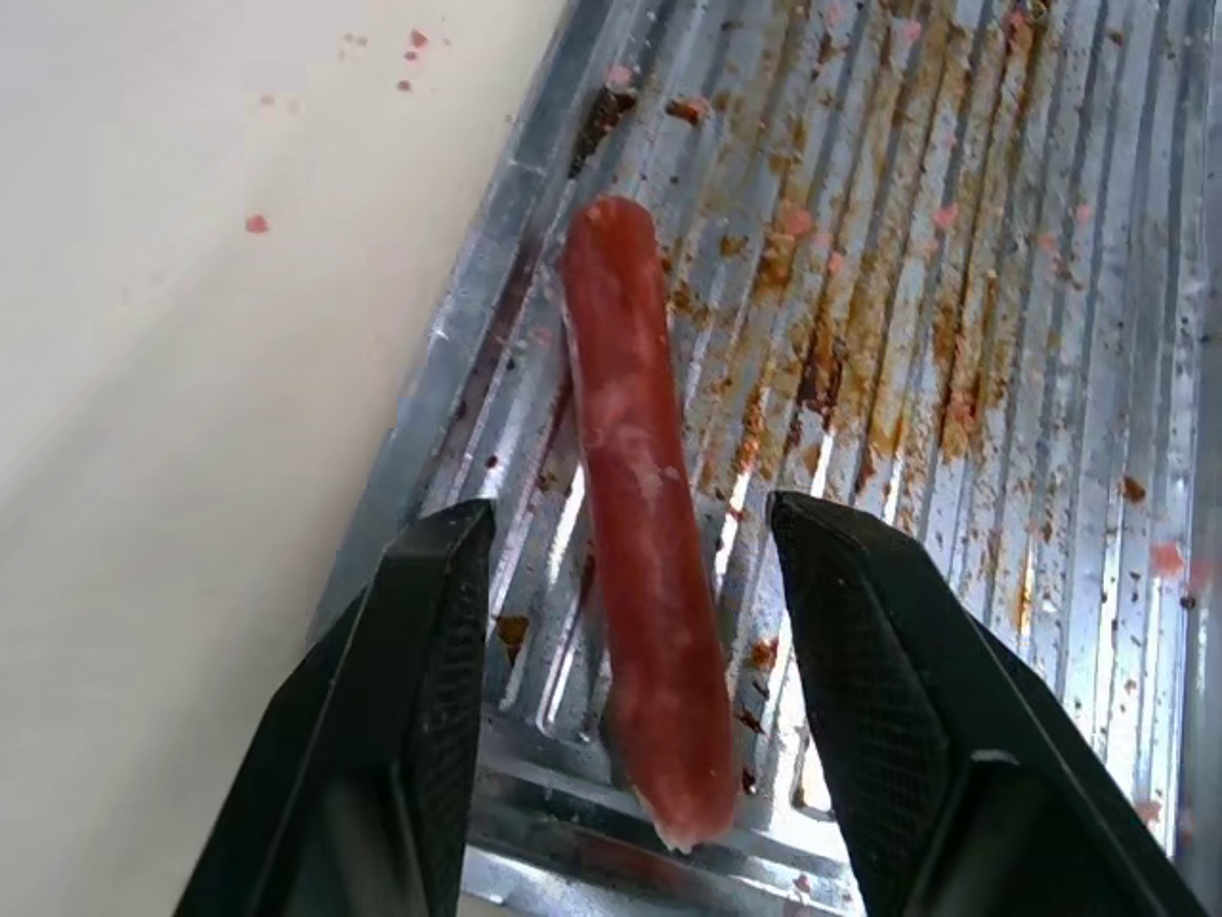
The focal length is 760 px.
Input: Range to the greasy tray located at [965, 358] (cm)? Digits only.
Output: 13.2
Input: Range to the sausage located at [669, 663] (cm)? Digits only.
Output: 9.8
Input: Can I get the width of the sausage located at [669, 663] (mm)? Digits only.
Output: 14
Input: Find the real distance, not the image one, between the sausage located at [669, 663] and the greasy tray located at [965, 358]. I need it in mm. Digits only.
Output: 79
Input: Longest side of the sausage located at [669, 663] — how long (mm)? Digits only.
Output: 93
